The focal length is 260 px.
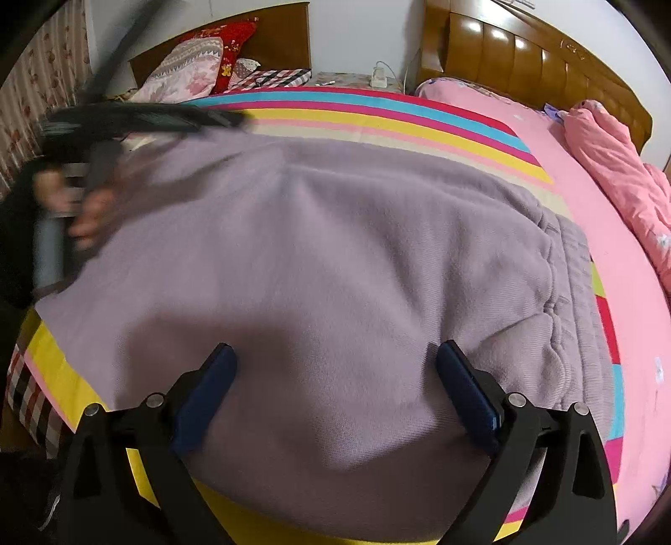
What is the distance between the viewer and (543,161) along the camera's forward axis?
18.85 inches

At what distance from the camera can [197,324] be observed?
119 millimetres

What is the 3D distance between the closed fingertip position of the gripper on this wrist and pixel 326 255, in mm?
49

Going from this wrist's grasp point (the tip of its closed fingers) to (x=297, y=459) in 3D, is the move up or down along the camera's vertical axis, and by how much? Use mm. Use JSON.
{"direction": "down", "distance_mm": 35}

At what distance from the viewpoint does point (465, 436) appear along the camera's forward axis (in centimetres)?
8.4

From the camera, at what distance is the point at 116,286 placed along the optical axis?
13.3 centimetres

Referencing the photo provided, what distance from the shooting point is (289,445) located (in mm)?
86

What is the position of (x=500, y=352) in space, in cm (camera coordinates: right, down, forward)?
(7.7, 3.5, 10.1)

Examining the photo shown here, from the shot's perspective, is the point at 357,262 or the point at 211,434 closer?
the point at 211,434

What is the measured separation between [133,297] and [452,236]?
201 mm

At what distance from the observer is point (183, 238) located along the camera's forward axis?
6.11 inches

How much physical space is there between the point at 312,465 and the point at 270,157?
8.61 inches

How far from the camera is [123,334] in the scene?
0.370ft

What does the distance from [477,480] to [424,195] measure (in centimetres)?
15.9

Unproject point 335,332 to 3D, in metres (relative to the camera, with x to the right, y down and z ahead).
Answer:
(-0.001, 0.024, 0.113)

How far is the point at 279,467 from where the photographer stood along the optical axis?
81 mm

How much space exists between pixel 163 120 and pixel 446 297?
181 millimetres

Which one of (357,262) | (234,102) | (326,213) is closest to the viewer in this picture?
(357,262)

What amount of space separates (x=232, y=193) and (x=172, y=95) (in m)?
1.191

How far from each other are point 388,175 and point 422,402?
14.9cm

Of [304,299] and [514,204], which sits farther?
[514,204]

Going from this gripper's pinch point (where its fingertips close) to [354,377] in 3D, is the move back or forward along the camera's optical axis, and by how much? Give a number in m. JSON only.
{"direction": "back", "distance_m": 0.028}

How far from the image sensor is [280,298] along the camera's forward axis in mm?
125

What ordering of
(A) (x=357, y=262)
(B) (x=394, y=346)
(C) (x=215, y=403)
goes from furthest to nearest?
(A) (x=357, y=262) → (B) (x=394, y=346) → (C) (x=215, y=403)

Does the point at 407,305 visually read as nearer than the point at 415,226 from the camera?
Yes

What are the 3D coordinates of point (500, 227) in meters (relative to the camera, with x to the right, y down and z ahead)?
(0.103, -0.033, 0.138)

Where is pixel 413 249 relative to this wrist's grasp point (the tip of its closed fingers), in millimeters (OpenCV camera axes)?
(40, -52, 6)
